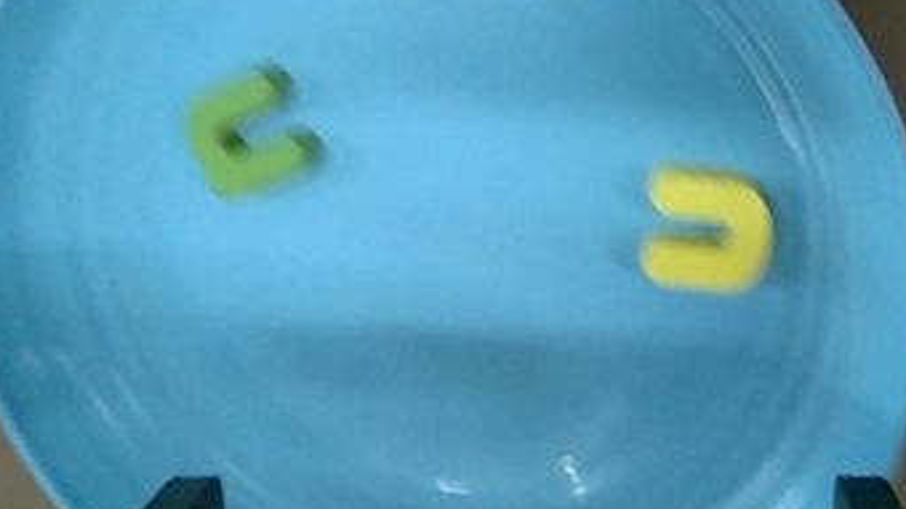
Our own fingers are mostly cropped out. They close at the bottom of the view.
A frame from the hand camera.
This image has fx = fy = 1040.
[request] Where does the blue plate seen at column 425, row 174 sit, left or right, with respect to the gripper?
[reply] Left
[request] How much do I need to move up or down, in my own frame, to center the gripper on the blue plate? No need to be exact.
[reply] Up by 4 cm
